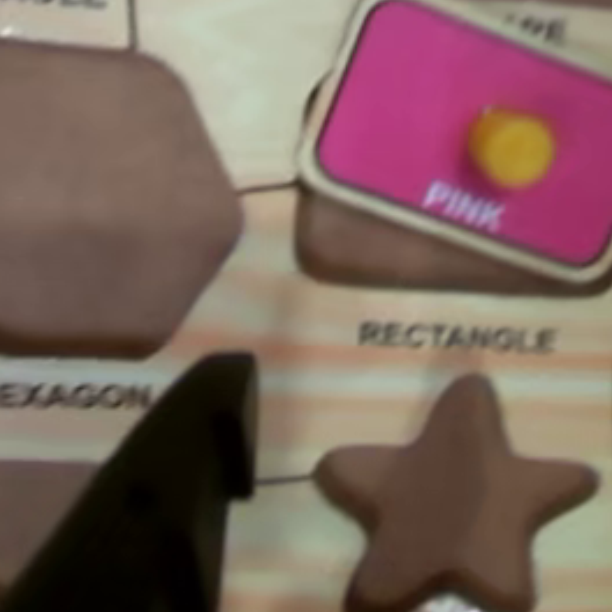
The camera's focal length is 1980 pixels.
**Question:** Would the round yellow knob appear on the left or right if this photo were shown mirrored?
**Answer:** left

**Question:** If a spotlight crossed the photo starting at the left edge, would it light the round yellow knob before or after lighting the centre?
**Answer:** after

